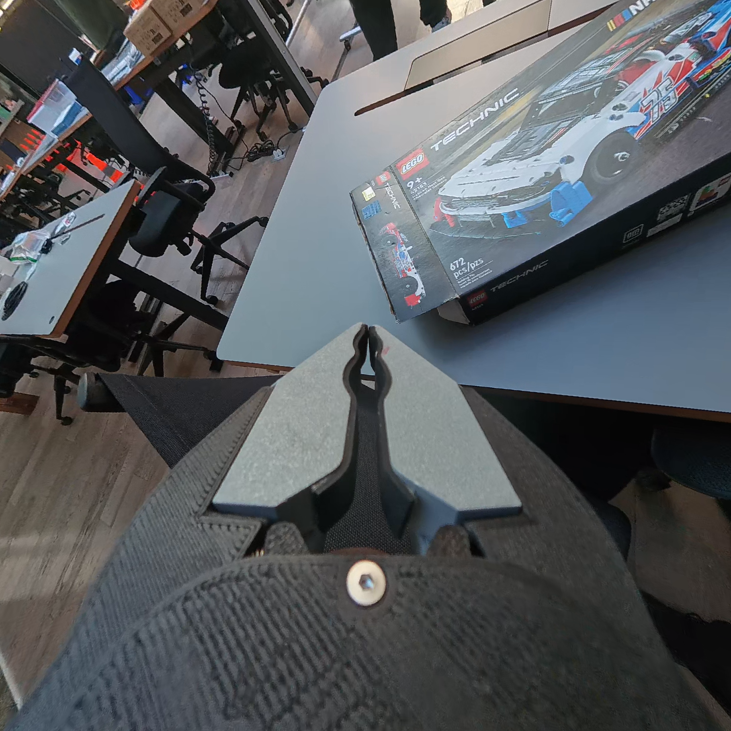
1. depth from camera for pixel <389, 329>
Approximately 0.450 m
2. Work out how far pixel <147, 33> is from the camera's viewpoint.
Approximately 1.769 m
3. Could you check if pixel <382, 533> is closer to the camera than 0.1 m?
No
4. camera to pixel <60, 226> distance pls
Approximately 1.815 m
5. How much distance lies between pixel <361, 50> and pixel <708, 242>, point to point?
Approximately 3.092 m
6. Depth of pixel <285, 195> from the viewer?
Approximately 0.720 m
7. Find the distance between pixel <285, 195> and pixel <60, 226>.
Approximately 1.918 m
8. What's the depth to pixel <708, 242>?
Approximately 0.299 m
